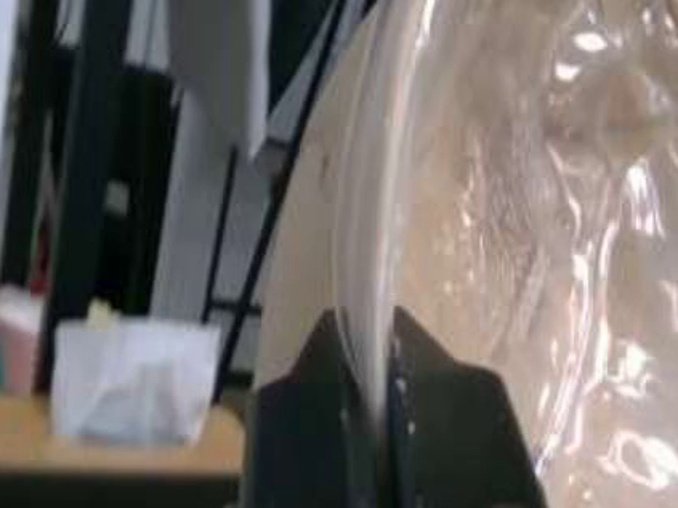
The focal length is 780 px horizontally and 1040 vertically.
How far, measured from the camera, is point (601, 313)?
20.7 cm

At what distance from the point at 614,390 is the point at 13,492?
17.05 inches

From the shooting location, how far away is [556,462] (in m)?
0.199

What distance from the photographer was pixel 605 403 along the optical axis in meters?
0.203

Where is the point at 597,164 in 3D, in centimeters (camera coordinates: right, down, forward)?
(6.7, -1.7, 20.8)

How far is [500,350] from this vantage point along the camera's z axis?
0.197 metres

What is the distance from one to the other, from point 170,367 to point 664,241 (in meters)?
0.458

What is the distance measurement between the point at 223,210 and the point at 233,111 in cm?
139.0

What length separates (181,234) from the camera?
2729 mm

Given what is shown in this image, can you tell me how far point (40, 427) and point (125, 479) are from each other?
0.254 ft

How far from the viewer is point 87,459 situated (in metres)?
0.545

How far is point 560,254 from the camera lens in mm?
205

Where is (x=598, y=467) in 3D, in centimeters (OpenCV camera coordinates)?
(6.6, 4.1, 19.9)

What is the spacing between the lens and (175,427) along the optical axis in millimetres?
609

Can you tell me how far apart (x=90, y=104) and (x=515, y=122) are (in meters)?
0.598

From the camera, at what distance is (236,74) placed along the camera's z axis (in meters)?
1.222

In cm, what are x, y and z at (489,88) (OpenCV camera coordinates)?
(3.7, -3.0, 19.6)
